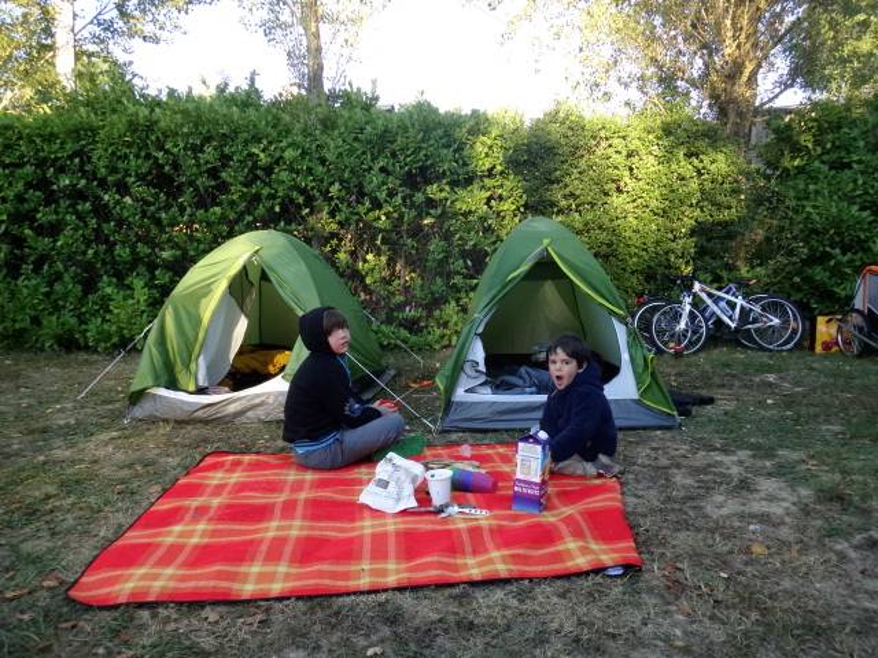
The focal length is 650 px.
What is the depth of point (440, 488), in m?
3.516
